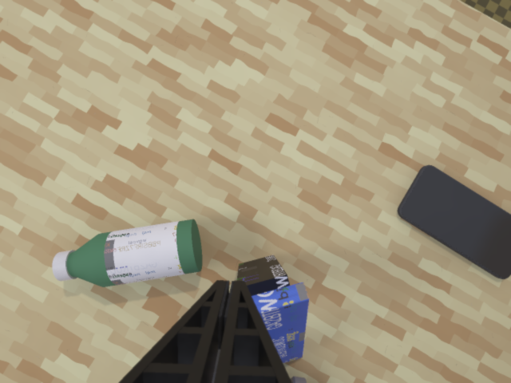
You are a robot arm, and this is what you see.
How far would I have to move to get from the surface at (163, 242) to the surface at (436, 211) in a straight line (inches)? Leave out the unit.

12.2

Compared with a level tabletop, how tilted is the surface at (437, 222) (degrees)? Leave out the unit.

0

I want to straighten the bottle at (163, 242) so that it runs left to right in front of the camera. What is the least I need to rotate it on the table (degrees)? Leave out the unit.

9

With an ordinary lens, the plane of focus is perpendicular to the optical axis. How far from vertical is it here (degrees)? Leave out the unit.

85

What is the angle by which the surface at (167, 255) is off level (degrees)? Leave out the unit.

8

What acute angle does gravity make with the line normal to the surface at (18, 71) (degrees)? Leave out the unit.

0

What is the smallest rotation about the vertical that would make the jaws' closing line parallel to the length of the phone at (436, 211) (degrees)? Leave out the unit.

31

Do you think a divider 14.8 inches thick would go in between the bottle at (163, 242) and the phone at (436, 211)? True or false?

False.

